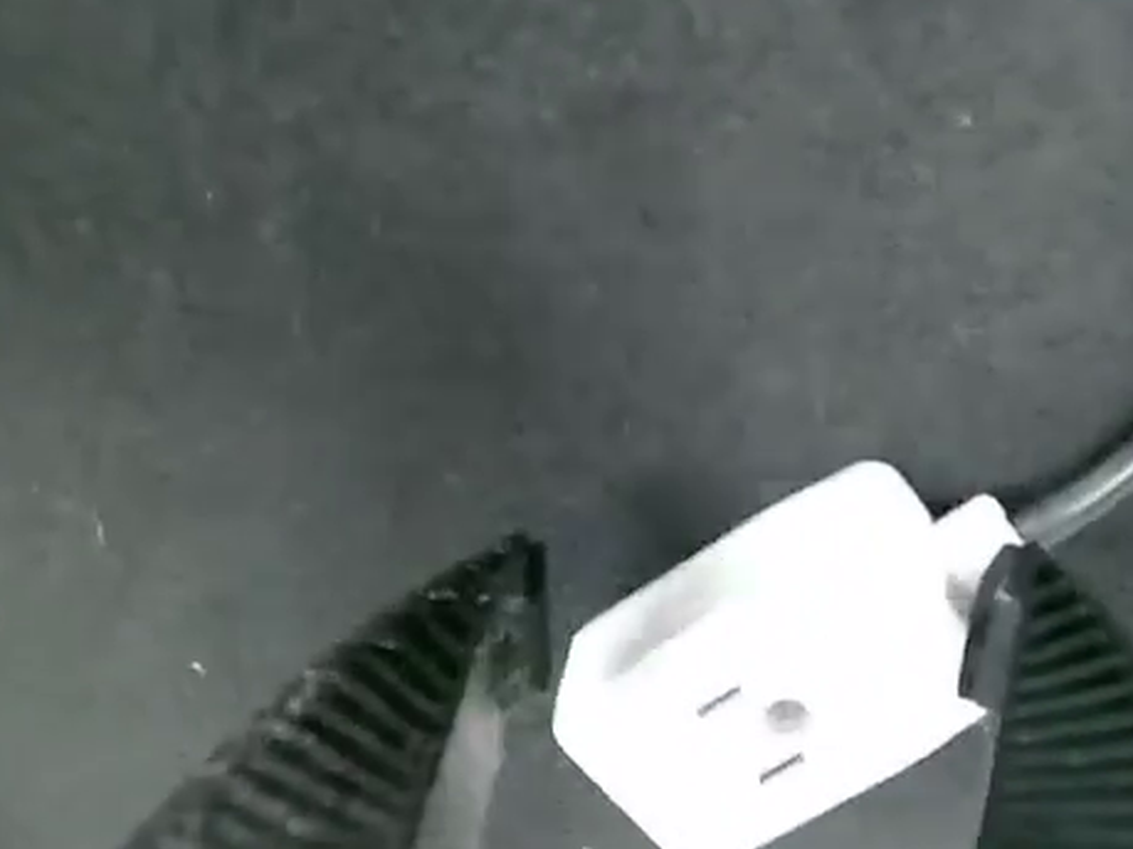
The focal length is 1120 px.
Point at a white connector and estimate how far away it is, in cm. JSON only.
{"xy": [781, 675], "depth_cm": 13.2}
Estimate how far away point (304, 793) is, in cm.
9.1
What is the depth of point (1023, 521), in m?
0.13
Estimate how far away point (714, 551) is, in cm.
13.8
